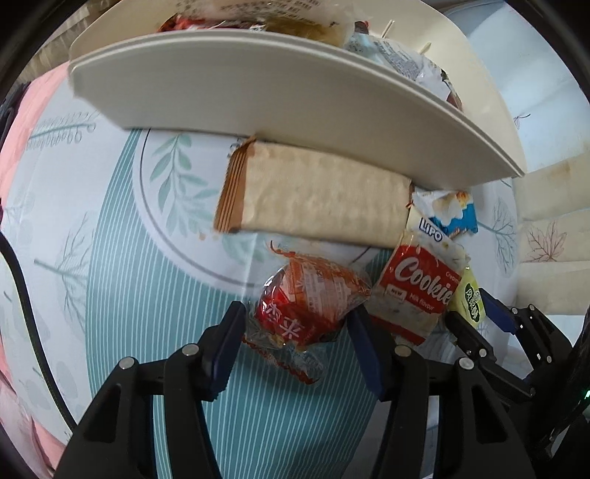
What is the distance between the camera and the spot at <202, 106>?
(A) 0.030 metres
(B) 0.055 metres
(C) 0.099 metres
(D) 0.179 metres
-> (C) 0.099 metres
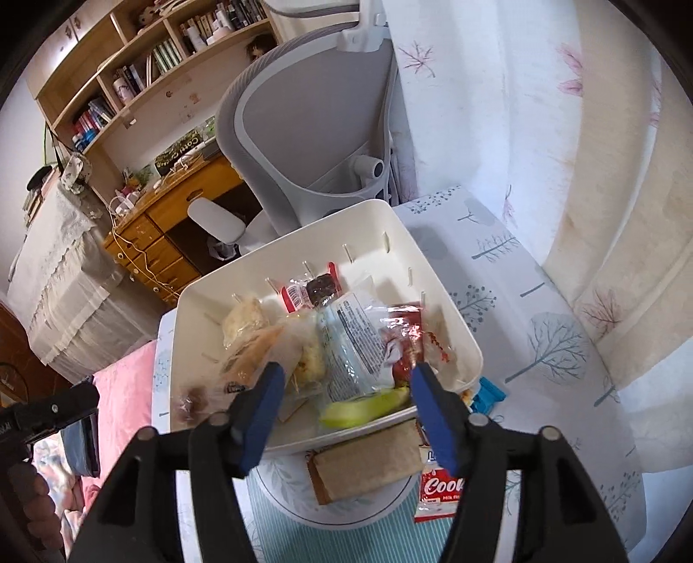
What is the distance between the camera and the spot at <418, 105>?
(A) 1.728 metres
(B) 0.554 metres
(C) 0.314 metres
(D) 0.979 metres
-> (C) 0.314 metres
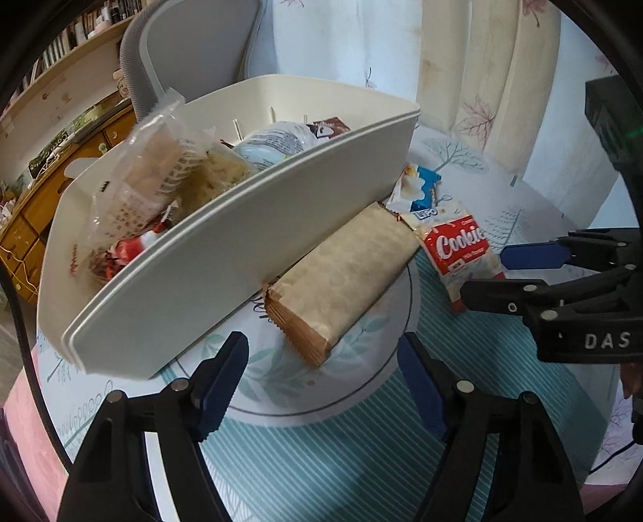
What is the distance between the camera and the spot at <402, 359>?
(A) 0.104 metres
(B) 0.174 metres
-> (A) 0.104 metres
